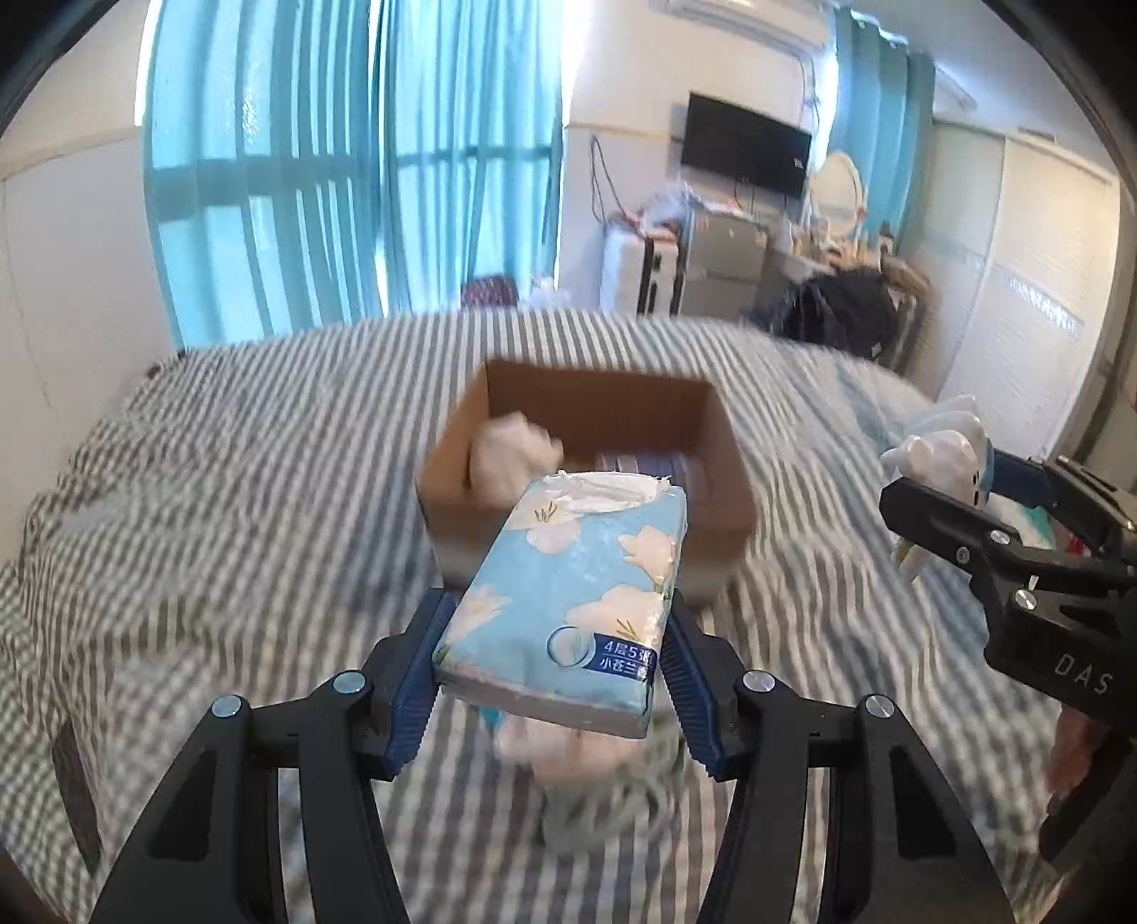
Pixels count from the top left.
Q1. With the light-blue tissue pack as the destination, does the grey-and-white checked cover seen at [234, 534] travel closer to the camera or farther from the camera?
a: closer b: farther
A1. a

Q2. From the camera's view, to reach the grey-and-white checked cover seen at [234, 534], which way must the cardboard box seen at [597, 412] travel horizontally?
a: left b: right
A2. a

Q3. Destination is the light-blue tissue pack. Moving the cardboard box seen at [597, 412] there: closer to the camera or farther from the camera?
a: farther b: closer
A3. b

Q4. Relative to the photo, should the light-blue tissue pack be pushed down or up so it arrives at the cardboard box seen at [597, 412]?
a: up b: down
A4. a

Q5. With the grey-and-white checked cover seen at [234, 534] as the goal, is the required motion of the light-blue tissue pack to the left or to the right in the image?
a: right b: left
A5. b

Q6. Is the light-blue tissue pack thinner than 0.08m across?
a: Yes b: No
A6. a

